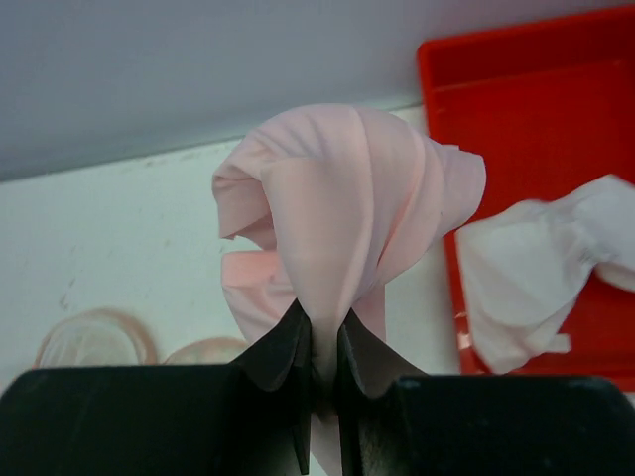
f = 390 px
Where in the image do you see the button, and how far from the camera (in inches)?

I can't find the button in this picture.

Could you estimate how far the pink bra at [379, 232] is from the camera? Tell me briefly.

This photo doesn't show any pink bra.

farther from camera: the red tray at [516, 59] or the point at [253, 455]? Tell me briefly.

It would be the red tray at [516, 59].

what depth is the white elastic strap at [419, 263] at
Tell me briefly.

There isn't a white elastic strap in this view.

